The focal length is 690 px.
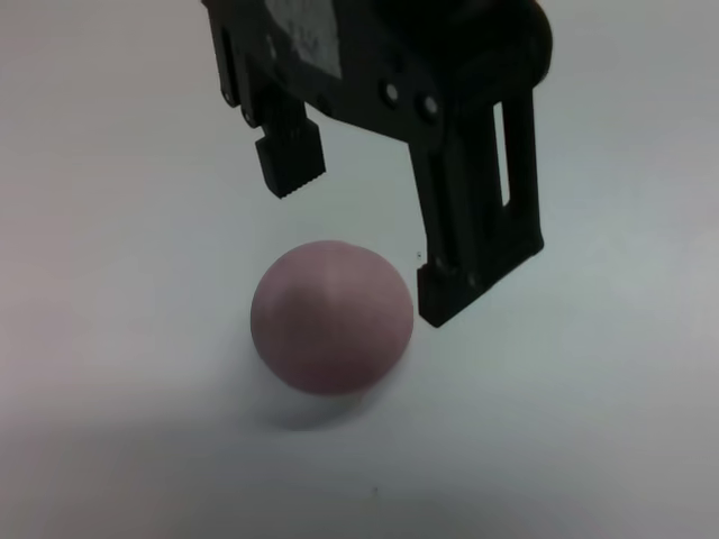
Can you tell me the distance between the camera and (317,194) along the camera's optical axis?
1.255 feet

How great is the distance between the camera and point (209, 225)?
381mm

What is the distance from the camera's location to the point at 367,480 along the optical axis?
13.09 inches

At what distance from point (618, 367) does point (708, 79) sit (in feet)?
0.598

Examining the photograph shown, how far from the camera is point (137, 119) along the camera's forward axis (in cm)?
40.6

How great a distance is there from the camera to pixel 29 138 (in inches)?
16.09

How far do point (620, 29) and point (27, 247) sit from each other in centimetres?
36.3

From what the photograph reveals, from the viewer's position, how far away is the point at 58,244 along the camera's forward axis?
38.4 centimetres

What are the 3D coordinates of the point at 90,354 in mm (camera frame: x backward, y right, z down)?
(-362, -140, 40)

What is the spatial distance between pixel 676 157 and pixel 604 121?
43 mm

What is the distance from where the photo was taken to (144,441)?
345 millimetres

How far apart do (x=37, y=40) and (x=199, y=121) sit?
4.80 inches

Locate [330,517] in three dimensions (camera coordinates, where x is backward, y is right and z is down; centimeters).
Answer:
(-32.3, -1.3, 11.2)

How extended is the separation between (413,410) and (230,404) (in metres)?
0.092

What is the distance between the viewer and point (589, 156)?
38.2 cm

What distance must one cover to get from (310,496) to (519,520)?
0.319 feet

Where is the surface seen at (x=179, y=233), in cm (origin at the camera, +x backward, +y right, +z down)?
(-38.1, -9.9, -2.5)

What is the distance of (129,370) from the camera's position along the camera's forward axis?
0.357 metres
